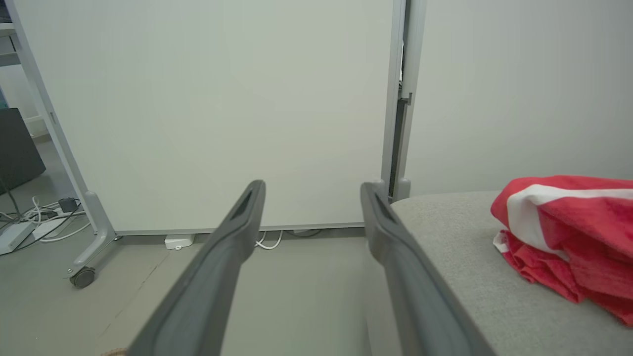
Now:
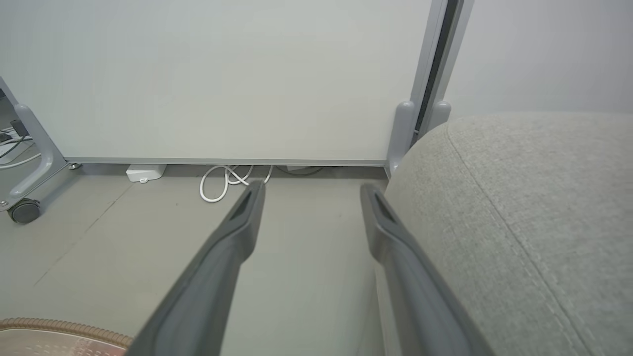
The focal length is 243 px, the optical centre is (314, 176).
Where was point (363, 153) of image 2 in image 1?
[352, 216]
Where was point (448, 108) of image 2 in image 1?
[408, 182]
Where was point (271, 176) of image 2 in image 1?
[281, 239]
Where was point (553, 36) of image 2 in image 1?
[468, 133]
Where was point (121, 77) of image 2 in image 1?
[175, 172]
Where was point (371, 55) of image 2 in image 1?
[350, 152]
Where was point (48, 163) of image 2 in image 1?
[103, 236]
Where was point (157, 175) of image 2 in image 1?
[189, 242]
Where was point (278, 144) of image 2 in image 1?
[287, 214]
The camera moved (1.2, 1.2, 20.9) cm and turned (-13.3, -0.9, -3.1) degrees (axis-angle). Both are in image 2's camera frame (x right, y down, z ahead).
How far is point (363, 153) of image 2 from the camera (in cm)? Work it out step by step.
In image 1: (352, 216)
Lens distortion: small
With the camera's turn undone = (352, 216) rotated by (13.3, 0.9, 3.1) degrees = (355, 161)
Parallax in x = 355 - 363 = -8 px, too small to triangulate
Depth ≈ 62.7 cm
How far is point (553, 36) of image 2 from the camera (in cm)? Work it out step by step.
In image 1: (468, 133)
Lens distortion: too large to triangulate
Depth ≈ 43.4 cm
